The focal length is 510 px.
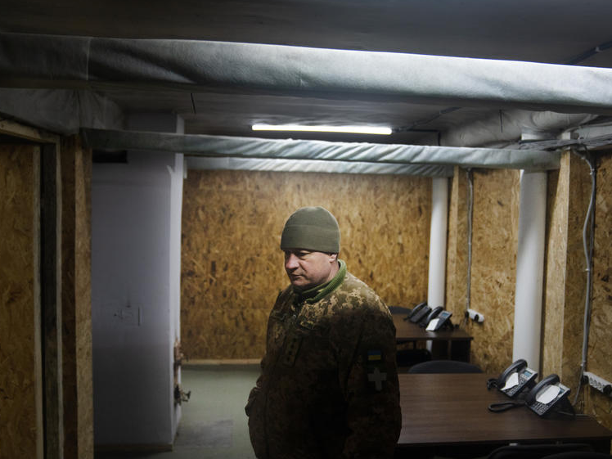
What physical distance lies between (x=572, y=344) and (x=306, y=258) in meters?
2.25

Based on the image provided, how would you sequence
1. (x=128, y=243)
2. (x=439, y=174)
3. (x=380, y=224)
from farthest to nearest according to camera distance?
(x=380, y=224) > (x=439, y=174) > (x=128, y=243)

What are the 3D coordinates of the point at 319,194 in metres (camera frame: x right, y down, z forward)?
(0.19, -0.47, 6.87)

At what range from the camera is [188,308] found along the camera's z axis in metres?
6.94

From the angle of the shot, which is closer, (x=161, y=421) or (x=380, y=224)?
(x=161, y=421)

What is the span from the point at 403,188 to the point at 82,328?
15.2ft

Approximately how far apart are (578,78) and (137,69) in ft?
4.06

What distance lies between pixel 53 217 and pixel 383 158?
209cm

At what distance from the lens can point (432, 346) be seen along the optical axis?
18.8ft

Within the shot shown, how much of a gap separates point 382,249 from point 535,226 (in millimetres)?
3279

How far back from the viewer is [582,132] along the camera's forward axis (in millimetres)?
3302

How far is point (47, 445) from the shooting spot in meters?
3.30

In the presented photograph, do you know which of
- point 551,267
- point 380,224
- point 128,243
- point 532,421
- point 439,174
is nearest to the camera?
point 532,421

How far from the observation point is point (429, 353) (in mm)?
5407

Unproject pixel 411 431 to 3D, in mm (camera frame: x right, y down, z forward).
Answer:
(598, 1137, 2857)

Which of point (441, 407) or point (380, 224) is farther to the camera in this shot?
point (380, 224)

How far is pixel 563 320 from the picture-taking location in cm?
346

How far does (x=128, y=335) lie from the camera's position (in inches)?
183

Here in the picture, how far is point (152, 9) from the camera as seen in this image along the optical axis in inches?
84.5

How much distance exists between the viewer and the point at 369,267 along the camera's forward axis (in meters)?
6.96

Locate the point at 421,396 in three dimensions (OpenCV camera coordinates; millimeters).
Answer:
(781, 1124, 3415)

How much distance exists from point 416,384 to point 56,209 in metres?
2.64

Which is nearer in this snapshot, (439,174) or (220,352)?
(439,174)
